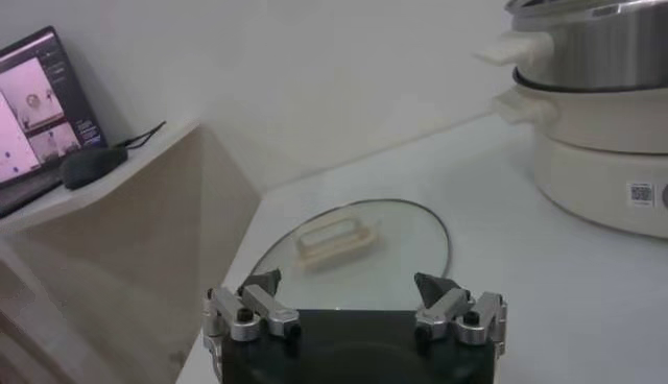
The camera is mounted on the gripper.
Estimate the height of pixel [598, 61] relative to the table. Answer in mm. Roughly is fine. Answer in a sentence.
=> Its height is 175 mm.
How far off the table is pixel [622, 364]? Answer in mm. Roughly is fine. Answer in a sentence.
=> It's 0 mm up.
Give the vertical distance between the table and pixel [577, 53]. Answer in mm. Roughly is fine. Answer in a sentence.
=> It's 183 mm up.
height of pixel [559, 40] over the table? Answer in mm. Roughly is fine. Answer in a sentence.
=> It's 194 mm up.
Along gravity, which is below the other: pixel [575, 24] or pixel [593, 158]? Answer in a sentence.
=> It's pixel [593, 158].
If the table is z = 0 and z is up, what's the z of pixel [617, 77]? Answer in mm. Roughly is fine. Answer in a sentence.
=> It's 162 mm up.
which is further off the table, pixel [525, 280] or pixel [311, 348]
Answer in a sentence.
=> It's pixel [311, 348].
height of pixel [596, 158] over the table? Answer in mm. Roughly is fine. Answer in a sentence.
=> Its height is 86 mm.
